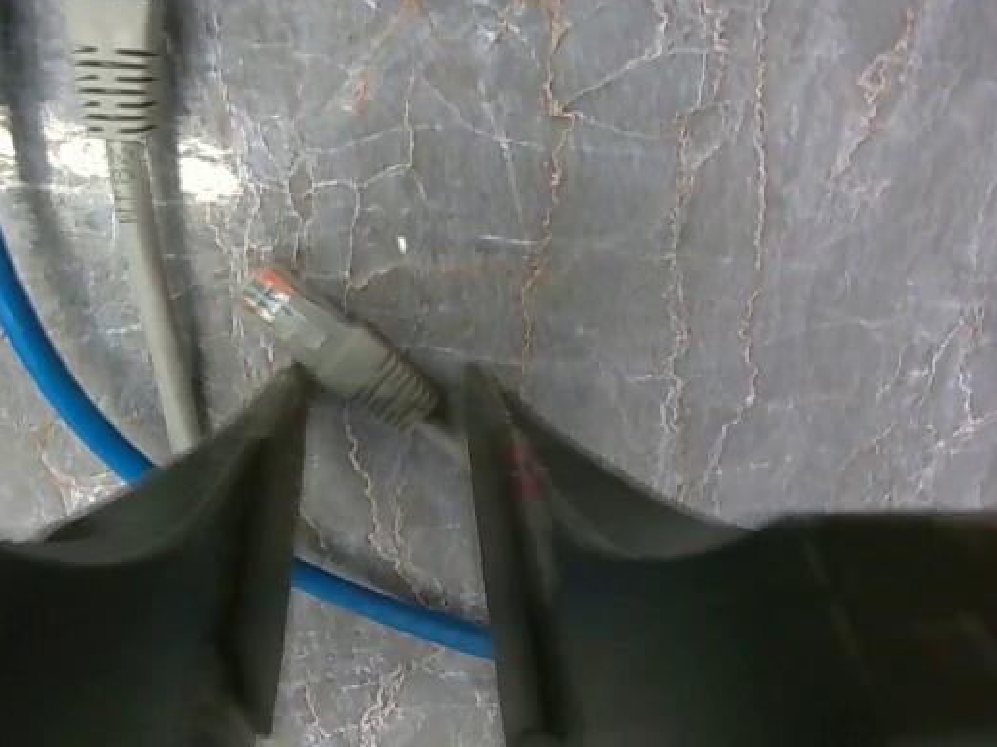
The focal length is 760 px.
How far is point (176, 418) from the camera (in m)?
0.15
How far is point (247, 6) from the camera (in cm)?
13.0
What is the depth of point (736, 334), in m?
0.15
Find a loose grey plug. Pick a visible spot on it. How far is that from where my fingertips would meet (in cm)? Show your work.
Where the fingertips would meet: at (384, 392), depth ≈ 14.9 cm
Loose grey plug: at (332, 347), depth ≈ 14.3 cm
Ahead = object depth − fingertip depth = 14.3 − 14.9 = -0.6 cm
Right of the fingertips ≈ -1.0 cm
Down from the fingertips ≈ -0.9 cm
Total distance = √(ahead² + right² + down²) = √((-0.6)² + (-1.0)² + (-0.9)²) = 1.5 cm
